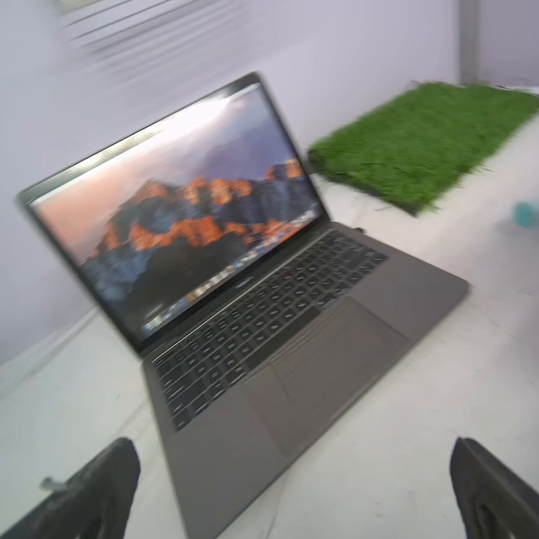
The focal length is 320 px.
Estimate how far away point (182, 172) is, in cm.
37.2
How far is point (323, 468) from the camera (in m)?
0.236
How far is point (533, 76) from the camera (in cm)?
62.8
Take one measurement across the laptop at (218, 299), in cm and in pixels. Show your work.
Physical span ≈ 35.2 cm
Endpoints: (83, 160), (335, 420)
Apparent span = sqrt((335 - 83)^2 + (420 - 160)^2) = 362 px
